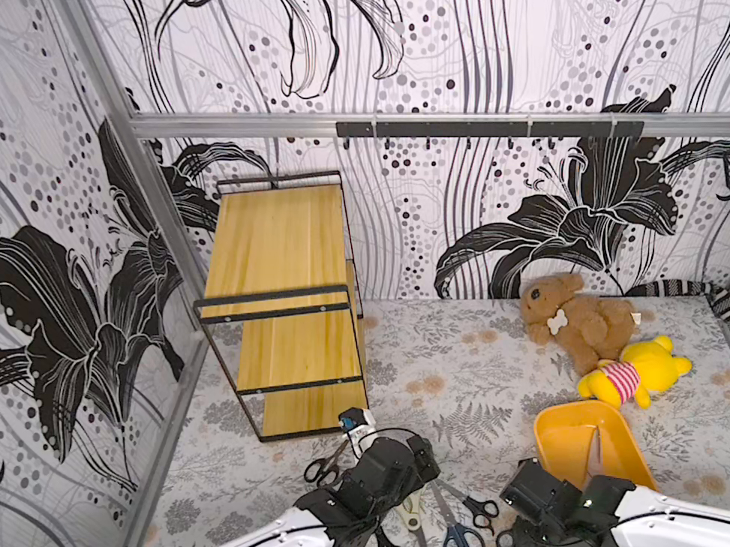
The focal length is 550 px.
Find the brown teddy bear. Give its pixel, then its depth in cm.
(591, 332), 103.4 cm
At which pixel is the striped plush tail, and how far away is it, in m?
(656, 287), 1.238 m
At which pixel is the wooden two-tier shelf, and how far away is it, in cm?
(286, 329), 95.7 cm
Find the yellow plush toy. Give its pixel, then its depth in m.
(640, 371), 1.025 m
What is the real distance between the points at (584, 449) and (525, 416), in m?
0.124
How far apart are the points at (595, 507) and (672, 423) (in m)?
0.508
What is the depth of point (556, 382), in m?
1.096
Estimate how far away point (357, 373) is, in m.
0.892
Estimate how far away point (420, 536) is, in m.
0.892
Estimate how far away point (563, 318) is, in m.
1.082
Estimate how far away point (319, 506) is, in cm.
63.6
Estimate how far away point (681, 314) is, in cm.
121.7
